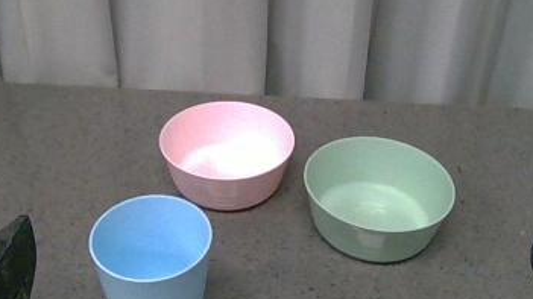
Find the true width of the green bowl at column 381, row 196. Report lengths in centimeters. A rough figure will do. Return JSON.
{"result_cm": 11}
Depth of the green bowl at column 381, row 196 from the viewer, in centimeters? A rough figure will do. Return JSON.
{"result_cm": 53}
